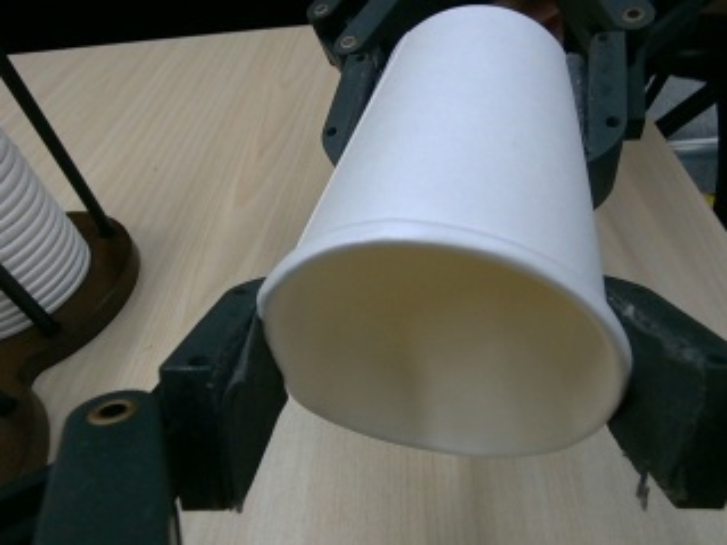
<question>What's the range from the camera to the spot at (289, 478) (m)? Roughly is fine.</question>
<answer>It's about 0.18 m away.</answer>
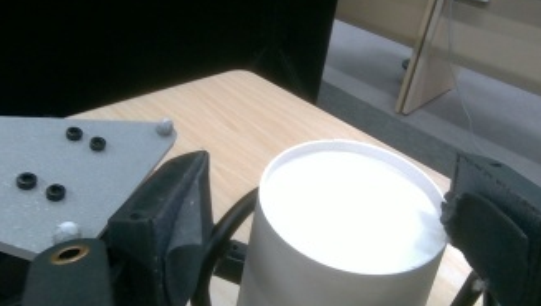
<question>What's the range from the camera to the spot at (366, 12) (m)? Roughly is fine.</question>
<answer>It's about 1.53 m away.</answer>
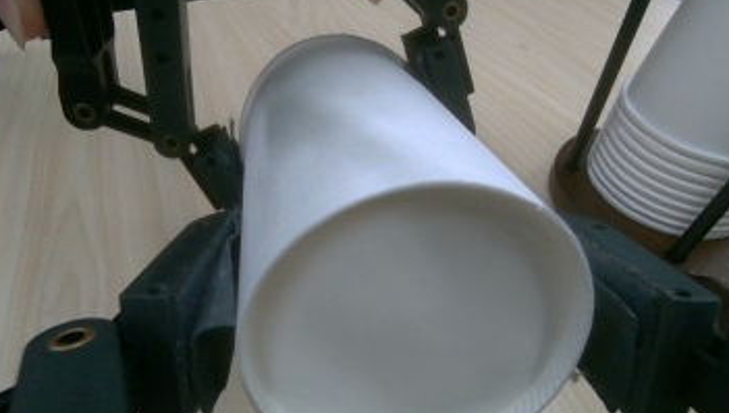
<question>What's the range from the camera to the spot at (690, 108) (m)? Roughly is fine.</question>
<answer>It's about 0.18 m away.</answer>
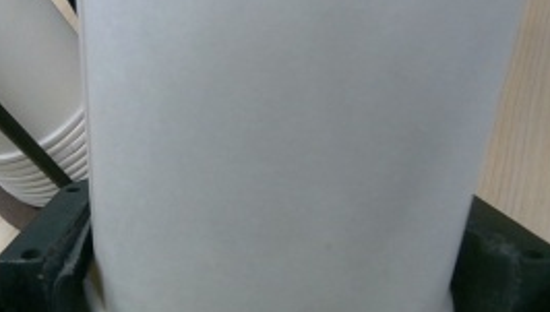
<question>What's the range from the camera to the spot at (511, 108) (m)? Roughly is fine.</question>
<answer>It's about 0.22 m away.</answer>
